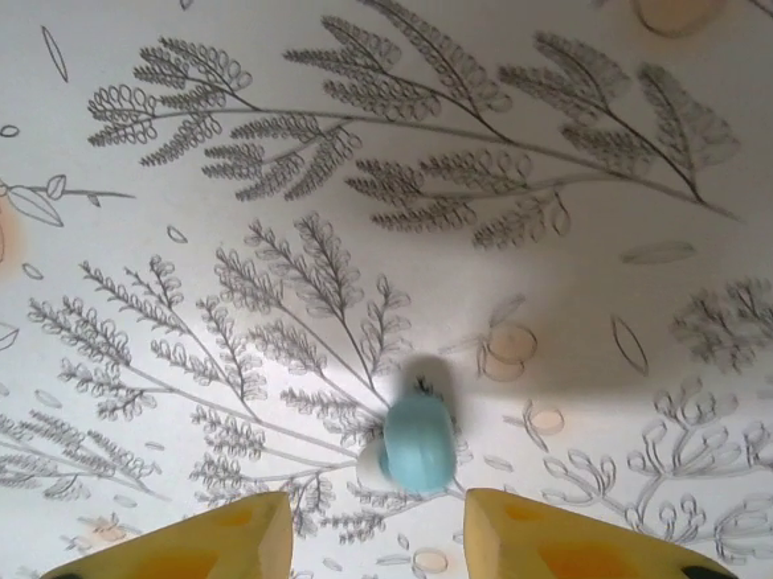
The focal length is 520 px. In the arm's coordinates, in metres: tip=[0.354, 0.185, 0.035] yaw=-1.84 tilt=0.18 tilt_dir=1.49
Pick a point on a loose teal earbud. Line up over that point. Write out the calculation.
Loose teal earbud: at (417, 443)
Going straight down, the gripper lands at: (388, 462)
Gap right in the image ≈ 0.005 m
Gap up in the image ≈ 0.004 m
Image right, in the arm's axes = (cos(yaw), sin(yaw)) = (cos(-1.84), sin(-1.84)) = (-0.266, -0.964)
Image up, in the arm's axes = (-sin(yaw), cos(yaw)) = (0.964, -0.266)
Move = gap right * image right + gap up * image up = 0.005 * (-0.266, -0.964) + 0.004 * (0.964, -0.266) = (0.003, -0.006) m
Target = tip + move = (0.354, 0.185) + (0.003, -0.006) = (0.357, 0.179) m
Distance to move = sqrt(0.003^2 + (-0.006)^2) = 0.007 m
Already lined up (within 0.02 m)? 0.007 < 0.02, so yes
